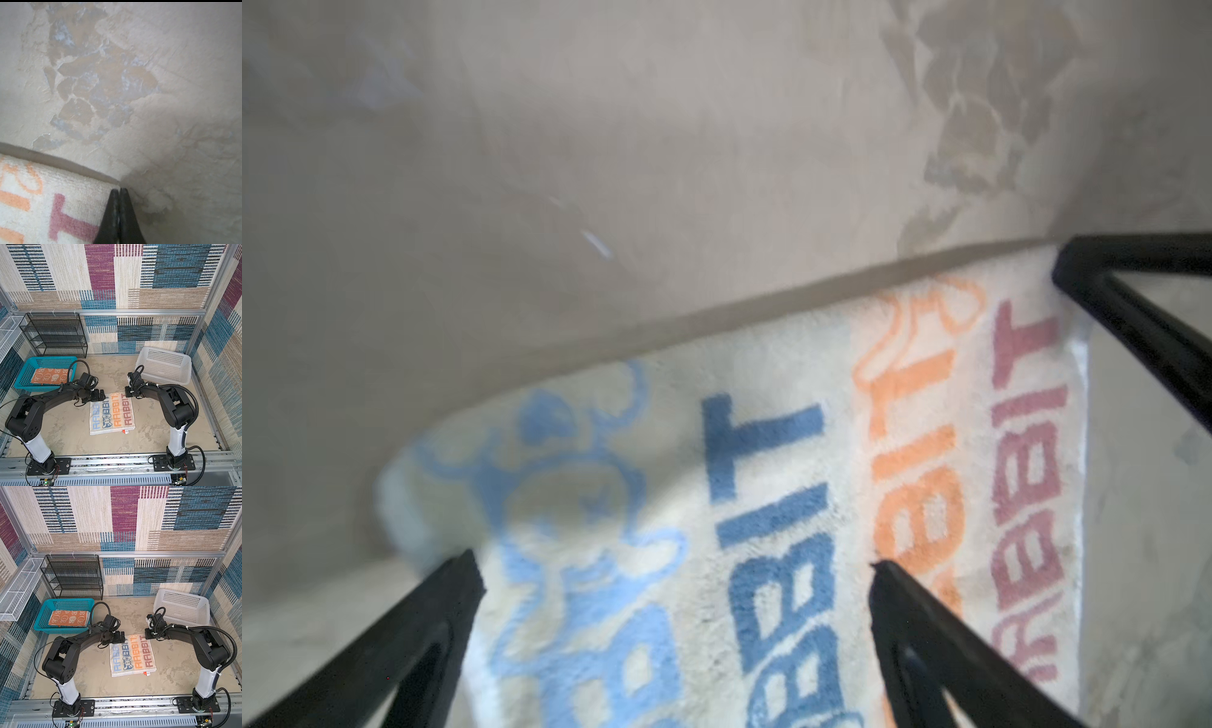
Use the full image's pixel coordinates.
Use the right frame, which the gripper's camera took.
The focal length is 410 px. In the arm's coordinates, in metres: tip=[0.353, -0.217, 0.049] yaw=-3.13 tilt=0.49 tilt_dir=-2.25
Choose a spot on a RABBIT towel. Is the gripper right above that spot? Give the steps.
RABBIT towel: at (774, 472)
Going straight down, the gripper lands at: (637, 521)
Offset right in the image ≈ 0.048 m
Offset up in the image ≈ 0.008 m
Image right, in the arm's axes = (cos(yaw), sin(yaw)) = (cos(-3.13), sin(-3.13)) = (-1.000, -0.012)
Image up, in the arm's axes = (-sin(yaw), cos(yaw)) = (0.012, -1.000)
Move = offset right × image right + offset up × image up = 0.048 × (-1.000, -0.012) + 0.008 × (0.012, -1.000) = (-0.048, -0.009) m
New position = tip + move = (0.353, -0.217) + (-0.048, -0.009) = (0.305, -0.226) m
Distance to move = √((-0.048)² + (-0.009)²) = 0.049 m
Lined up (within 0.02 m)? 0.049 ≥ 0.02, so no
